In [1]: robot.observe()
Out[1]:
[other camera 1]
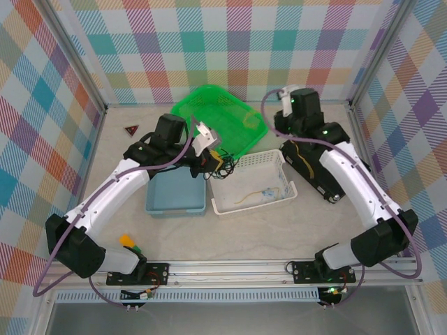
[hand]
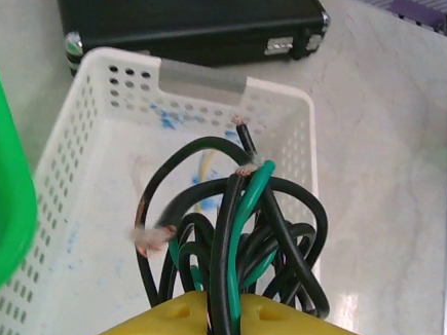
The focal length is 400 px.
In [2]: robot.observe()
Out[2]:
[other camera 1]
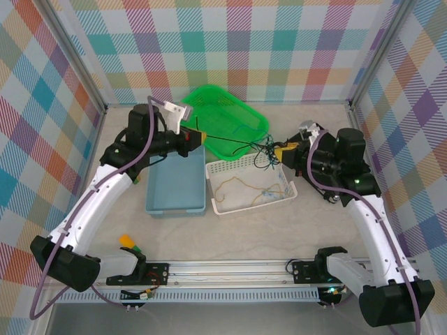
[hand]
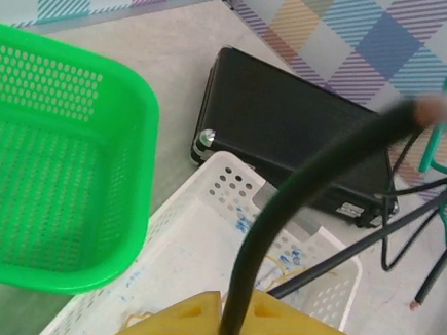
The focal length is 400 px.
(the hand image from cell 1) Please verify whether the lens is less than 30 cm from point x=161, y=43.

Nope

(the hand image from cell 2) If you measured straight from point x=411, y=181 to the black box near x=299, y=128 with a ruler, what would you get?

34.4 cm

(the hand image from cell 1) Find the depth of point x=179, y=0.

43.6 cm

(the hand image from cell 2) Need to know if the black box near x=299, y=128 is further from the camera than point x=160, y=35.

Nope

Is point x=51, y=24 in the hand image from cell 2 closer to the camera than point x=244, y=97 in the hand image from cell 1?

Nope

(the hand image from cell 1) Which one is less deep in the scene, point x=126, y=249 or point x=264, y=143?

Point x=126, y=249

